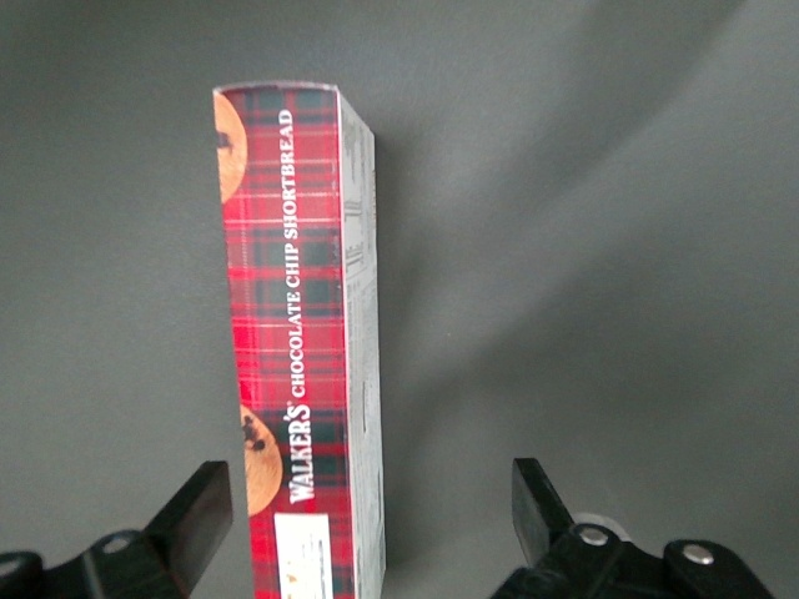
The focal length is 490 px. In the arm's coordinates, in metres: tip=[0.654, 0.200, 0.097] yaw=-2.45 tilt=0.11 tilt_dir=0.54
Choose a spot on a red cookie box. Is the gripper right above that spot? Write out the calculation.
Red cookie box: pixel (300, 336)
Spot straight below the gripper: (398, 376)
Error right in the image: about -0.022 m
Error up in the image: about 0.042 m
Image right, in the arm's axes = (cos(yaw), sin(yaw)) = (cos(-2.45), sin(-2.45)) = (-0.770, -0.638)
Image up, in the arm's axes = (-sin(yaw), cos(yaw)) = (0.638, -0.770)
Move = error right * image right + error up * image up = -0.022 * (-0.770, -0.638) + 0.042 * (0.638, -0.770) = (0.044, -0.018) m
Target = tip + move = (0.654, 0.200) + (0.044, -0.018) = (0.698, 0.182) m
Distance to move = sqrt(0.044^2 + (-0.018)^2) = 0.048 m
Lined up (within 0.02 m)? 0.048 >= 0.02, so no
